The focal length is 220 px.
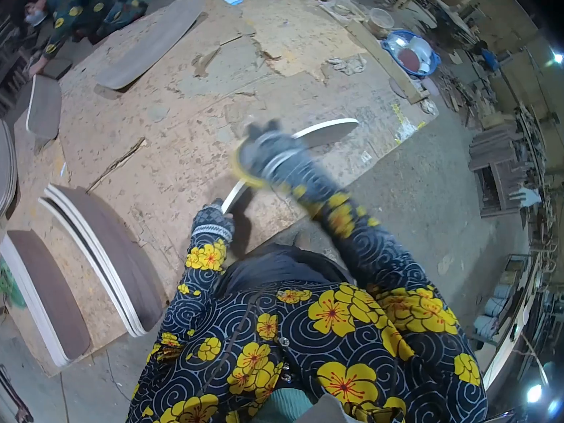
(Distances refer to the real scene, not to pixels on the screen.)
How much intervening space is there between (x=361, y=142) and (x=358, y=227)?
0.51 metres

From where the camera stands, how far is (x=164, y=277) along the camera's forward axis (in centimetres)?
56.4

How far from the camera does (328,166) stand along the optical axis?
2.264 ft

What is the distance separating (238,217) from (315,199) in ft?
1.12

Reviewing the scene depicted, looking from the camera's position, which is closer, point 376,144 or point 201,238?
point 201,238

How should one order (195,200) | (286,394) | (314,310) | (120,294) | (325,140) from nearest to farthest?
(286,394) → (314,310) → (120,294) → (195,200) → (325,140)

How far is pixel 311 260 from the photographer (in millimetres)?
457

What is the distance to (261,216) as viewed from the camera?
64.1cm

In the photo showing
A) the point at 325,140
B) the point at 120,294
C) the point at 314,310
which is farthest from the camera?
the point at 325,140

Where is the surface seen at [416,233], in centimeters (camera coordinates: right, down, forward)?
(116.1, 17.2, 165.9)

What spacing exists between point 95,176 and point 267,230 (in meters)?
0.59

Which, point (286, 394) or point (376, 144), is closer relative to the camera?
point (286, 394)

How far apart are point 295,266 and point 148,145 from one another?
55.7 cm

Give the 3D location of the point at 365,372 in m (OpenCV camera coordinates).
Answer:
(0.083, 0.149, 0.159)

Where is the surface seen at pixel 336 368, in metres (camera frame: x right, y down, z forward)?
(0.057, 0.152, 0.175)

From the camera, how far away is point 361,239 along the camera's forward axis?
1.045ft

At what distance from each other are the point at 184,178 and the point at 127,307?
0.39m

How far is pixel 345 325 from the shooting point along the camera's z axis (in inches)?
8.68

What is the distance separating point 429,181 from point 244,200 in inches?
75.08

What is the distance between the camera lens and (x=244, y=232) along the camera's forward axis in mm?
633

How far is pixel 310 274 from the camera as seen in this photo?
0.39 m

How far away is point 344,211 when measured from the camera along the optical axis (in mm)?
329

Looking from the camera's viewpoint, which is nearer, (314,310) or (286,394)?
(286,394)
